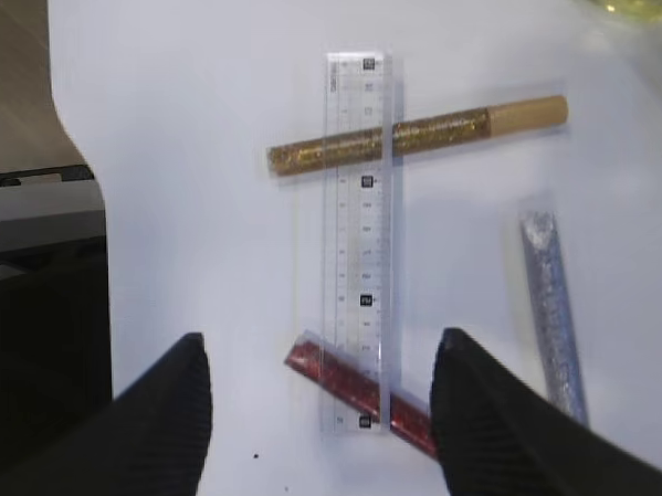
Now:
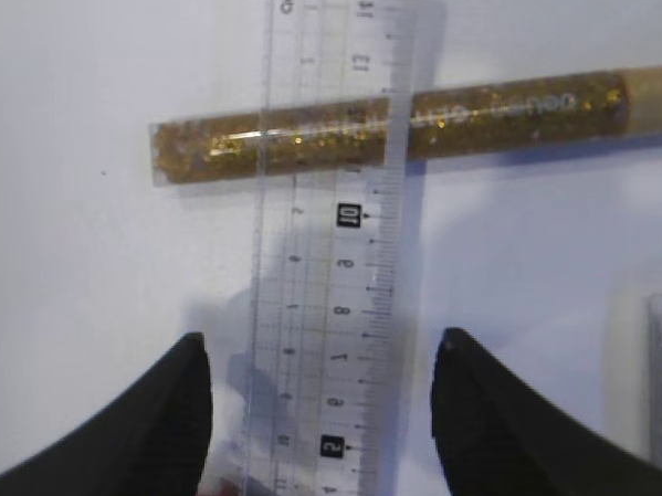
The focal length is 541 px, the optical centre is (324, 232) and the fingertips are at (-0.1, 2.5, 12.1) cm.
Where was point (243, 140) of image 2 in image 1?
[315, 152]
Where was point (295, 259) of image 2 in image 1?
[342, 211]
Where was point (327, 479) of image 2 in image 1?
[365, 318]
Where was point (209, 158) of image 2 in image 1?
[298, 162]
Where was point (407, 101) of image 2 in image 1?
[390, 128]
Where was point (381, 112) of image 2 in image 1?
[379, 133]
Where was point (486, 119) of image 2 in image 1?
[427, 133]
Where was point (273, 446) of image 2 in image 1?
[336, 303]
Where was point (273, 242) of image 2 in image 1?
[330, 203]
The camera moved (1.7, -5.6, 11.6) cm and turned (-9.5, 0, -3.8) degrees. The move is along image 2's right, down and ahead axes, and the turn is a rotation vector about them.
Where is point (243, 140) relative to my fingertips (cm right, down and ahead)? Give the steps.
In image 1: (315, 152)
Lens distortion: small
Corrected for the turn = (315, 152) rotated by (9.5, 0, 3.8) degrees = (323, 57)
Parallax in y = 57 - 140 = -83 px
Pixels from centre = 57 - 232 = -175 px
Depth = (focal length * move down - pixels from centre * move ahead) / parallax = (541 * (-5.6) - (-175) * 11.6) / (-83) = (-3029.6 - (-2030)) / (-83) = -999.6 / (-83) = 12.0 cm
Right of the camera = (x - centre x) * depth / focal length = (243 - 324) * 12.0 / 541 = -1.8 cm
Down from the camera = (y - centre y) * depth / focal length = (140 - 232) * 12.0 / 541 = -2.0 cm
From the fingertips = (right, down, depth) - fingertips = (-1.8, -2.0, 12.0) - (-0.1, 2.5, 12.1) = (-1.7, -4.5, -0.1) cm
If I closed now, would that point be between the fingertips? no
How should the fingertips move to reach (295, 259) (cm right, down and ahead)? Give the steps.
In image 1: (342, 211)
Lens distortion: small
Corrected for the turn = (342, 211) rotated by (9.5, 0, 3.8) degrees = (347, 121)
Parallax in y = 121 - 259 = -138 px
Pixels from centre = 121 - 232 = -111 px
Depth = (focal length * move down - pixels from centre * move ahead) / parallax = (541 * (-5.6) - (-111) * 11.6) / (-138) = (-3029.6 - (-1287.6)) / (-138) = -1742 / (-138) = 12.6 cm
Right of the camera = (x - centre x) * depth / focal length = (295 - 324) * 12.6 / 541 = -0.7 cm
Down from the camera = (y - centre y) * depth / focal length = (259 - 232) * 12.6 / 541 = 0.6 cm
From the fingertips = (right, down, depth) - fingertips = (-0.7, 0.6, 12.6) - (-0.1, 2.5, 12.1) = (-0.6, -1.9, 0.5) cm
If I closed now, would that point be between the fingertips? maybe
